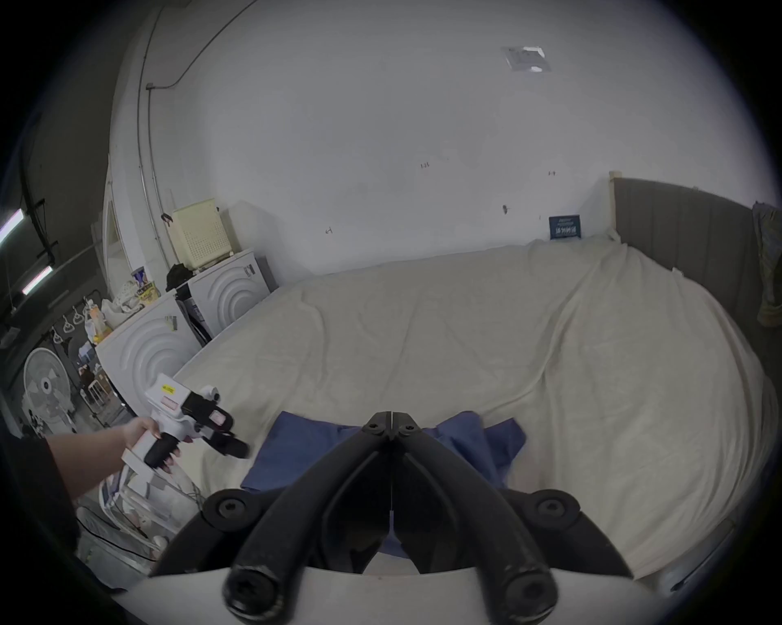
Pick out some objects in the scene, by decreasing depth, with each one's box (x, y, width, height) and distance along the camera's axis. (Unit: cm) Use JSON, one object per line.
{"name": "white washing machine", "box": [187, 250, 83, 89], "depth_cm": 116.2}
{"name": "dark blue box", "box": [549, 215, 32, 25], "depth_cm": 89.3}
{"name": "blue cloth", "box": [241, 411, 285, 146], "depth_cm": 34.7}

